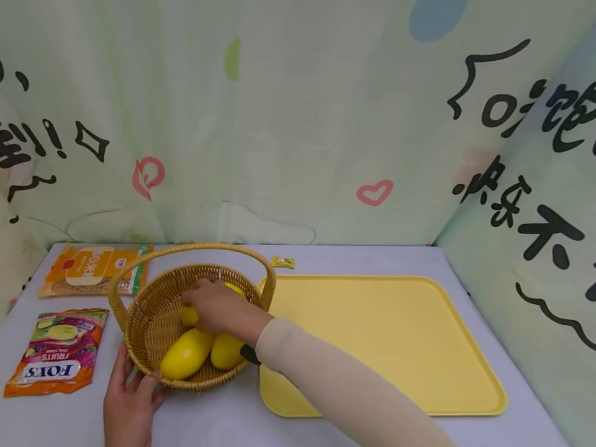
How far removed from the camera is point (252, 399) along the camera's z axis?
498mm

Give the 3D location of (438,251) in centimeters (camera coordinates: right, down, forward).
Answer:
(36.5, 8.2, 86.6)

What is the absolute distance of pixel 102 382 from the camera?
0.479 m

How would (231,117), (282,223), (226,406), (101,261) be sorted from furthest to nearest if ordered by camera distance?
1. (282,223)
2. (101,261)
3. (231,117)
4. (226,406)

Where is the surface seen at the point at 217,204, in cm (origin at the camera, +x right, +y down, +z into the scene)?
(-18.6, -4.8, 68.2)

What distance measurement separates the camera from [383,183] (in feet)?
2.353

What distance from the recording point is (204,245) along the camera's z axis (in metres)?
0.391

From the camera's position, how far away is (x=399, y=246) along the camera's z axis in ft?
2.936

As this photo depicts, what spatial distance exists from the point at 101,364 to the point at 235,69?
620 millimetres

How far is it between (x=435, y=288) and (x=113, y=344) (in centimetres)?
68.4

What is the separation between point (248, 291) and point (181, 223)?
248mm

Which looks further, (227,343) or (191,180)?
(191,180)

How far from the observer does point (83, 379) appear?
0.472 metres

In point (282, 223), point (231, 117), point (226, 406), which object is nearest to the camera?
point (226, 406)

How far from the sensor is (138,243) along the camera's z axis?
70.1 cm

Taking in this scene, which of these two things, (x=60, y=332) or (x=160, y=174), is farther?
(x=160, y=174)

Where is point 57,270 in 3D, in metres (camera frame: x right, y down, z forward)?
(-0.521, 0.115, 0.590)

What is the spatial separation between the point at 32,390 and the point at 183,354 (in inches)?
9.88

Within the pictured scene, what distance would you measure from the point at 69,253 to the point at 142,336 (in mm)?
294

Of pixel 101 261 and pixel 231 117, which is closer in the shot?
pixel 231 117

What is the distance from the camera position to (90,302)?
0.581 meters

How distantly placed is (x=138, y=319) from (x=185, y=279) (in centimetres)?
12.6

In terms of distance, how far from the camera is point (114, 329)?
21.67 inches
